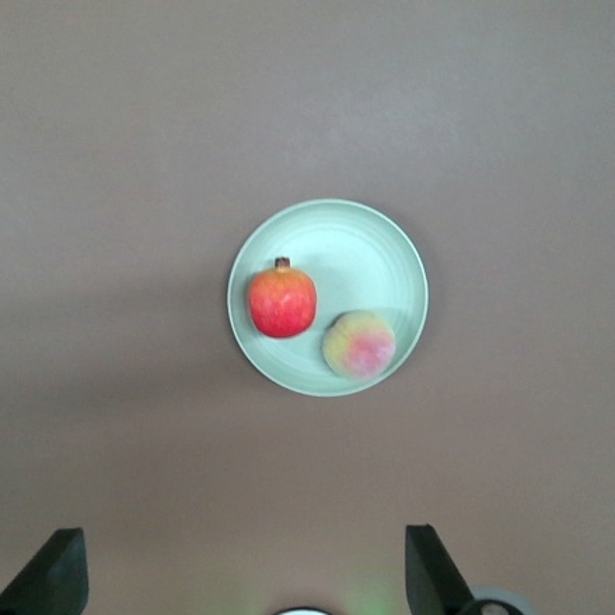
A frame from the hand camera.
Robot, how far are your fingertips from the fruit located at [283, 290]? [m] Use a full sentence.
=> The distance from the fingertips to the fruit located at [283, 290] is 0.404 m.
